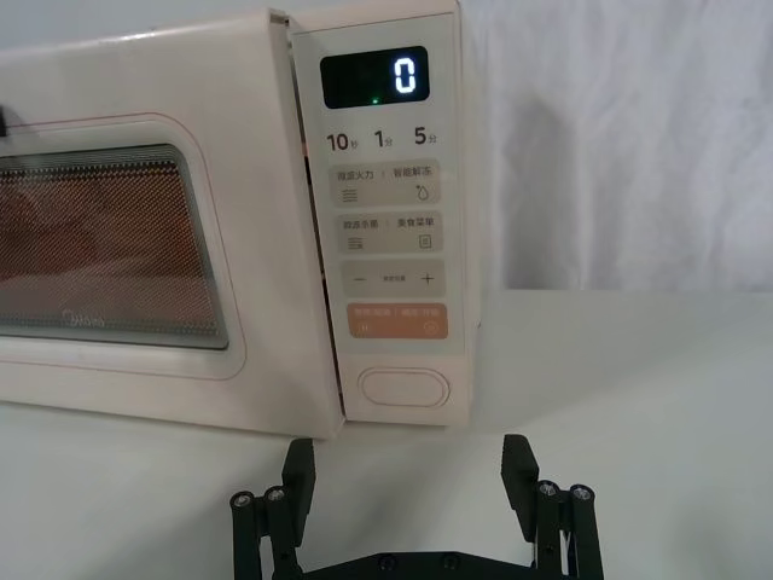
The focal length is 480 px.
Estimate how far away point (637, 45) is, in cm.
48.2
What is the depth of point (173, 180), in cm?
27.5
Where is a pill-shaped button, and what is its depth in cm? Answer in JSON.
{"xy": [404, 388], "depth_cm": 29.5}
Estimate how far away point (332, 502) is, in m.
0.270
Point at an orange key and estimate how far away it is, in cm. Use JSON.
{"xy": [399, 320], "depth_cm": 27.6}
